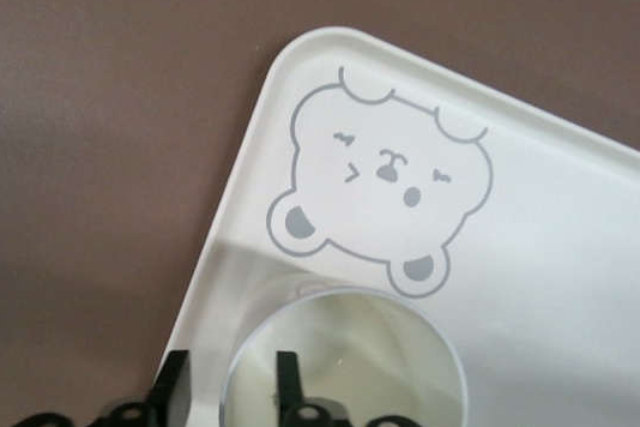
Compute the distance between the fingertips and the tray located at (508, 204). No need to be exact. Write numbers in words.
Sixteen centimetres
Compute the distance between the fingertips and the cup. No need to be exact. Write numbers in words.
Seven centimetres
